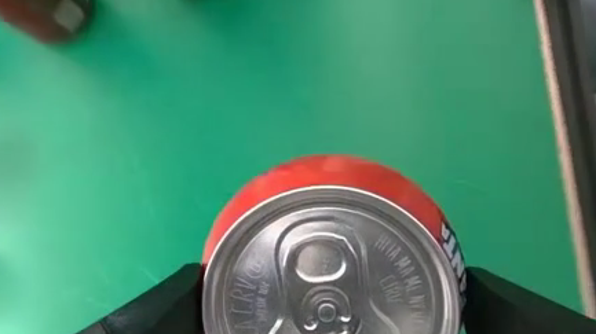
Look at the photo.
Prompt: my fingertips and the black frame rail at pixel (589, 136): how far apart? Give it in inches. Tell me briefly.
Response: Something like 9.4 in.

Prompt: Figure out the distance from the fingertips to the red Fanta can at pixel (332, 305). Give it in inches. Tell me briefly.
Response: Close to 0.6 in.

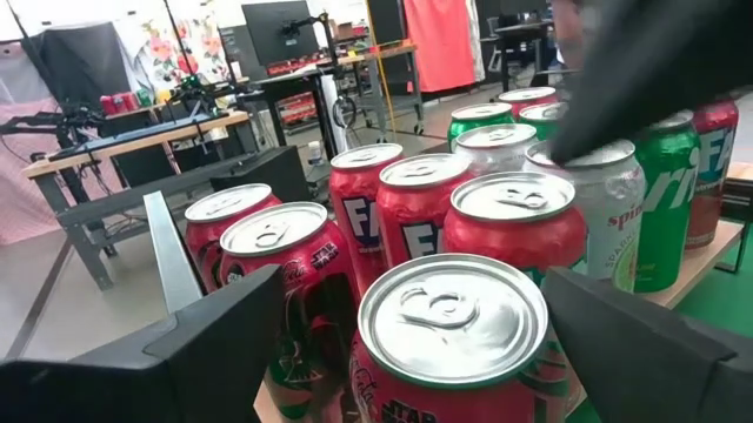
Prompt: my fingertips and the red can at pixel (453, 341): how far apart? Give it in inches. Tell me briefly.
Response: Something like 0.8 in.

